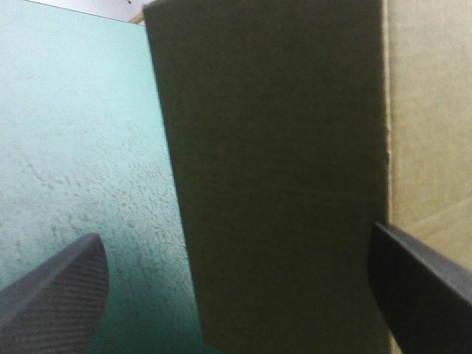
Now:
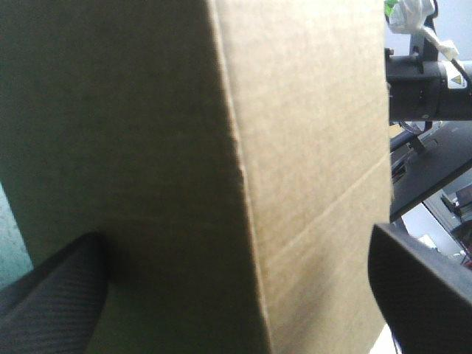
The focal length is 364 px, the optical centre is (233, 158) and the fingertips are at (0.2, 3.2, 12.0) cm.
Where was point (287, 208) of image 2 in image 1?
[423, 192]
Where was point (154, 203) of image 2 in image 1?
[306, 178]
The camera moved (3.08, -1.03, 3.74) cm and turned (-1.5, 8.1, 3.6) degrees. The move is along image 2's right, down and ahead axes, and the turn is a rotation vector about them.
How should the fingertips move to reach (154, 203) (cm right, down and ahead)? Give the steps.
Match in image 1: (306, 178)
Lens distortion: small
Without the rotation = (306, 178) rotated by (1.5, -8.1, -3.6) degrees = (254, 165)
Disparity in x = 254 - 154 = 100 px
Pixels from centre = 254 - 233 = 21 px
Depth = (focal length * move right - pixels from centre * move ahead) / disparity = (364 * 3.08 - 21 * 3.74) / 100 = (1121.12 - 78.54) / 100 = 1042.58 / 100 = 10.4 cm
Right of the camera = (x - centre x) * depth / focal length = (154 - 233) * 10.4 / 364 = -2.3 cm
Down from the camera = (y - centre y) * depth / focal length = (203 - 158) * 10.4 / 364 = 1.3 cm
From the fingertips = (right, down, depth) - fingertips = (-2.3, 1.3, 10.4) - (0.2, 3.2, 12.0) = (-2.5, -1.9, -1.6) cm
Would the fingertips close on that exact spot? no
